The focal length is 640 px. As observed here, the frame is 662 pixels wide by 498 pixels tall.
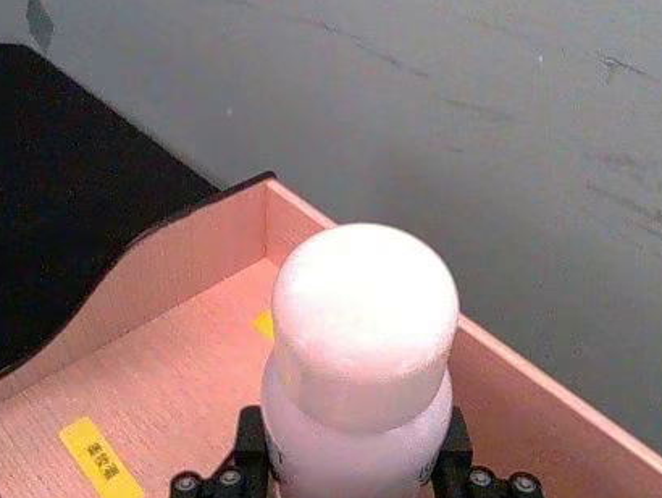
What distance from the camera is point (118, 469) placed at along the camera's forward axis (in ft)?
0.869

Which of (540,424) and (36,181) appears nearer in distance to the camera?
(540,424)

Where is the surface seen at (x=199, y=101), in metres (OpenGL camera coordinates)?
(-0.110, 0.124, -0.526)

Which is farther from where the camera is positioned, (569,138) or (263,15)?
(263,15)

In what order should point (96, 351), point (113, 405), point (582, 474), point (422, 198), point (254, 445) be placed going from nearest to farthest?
point (254, 445) → point (582, 474) → point (113, 405) → point (96, 351) → point (422, 198)

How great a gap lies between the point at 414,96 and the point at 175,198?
26.4 cm

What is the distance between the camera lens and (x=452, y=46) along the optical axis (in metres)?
0.322

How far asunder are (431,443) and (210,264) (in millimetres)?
223

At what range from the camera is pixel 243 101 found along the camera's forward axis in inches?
18.92

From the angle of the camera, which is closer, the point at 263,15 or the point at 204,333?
the point at 204,333

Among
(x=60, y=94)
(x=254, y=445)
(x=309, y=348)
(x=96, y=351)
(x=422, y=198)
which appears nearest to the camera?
(x=309, y=348)

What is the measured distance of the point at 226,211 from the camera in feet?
1.058

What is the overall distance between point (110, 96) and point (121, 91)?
0.032 m

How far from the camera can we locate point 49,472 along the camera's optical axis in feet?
0.859

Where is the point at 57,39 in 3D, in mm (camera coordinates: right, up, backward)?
(-300, 229, -681)

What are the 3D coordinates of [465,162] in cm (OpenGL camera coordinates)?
(7.4, 4.8, -35.1)

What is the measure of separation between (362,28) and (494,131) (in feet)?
0.324

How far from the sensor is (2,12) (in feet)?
2.505

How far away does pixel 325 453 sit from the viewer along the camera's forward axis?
0.128m

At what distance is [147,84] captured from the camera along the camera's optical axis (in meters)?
0.579

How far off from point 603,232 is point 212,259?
19.7 cm

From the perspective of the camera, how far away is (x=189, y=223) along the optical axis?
309mm

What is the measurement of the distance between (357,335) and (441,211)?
284 mm
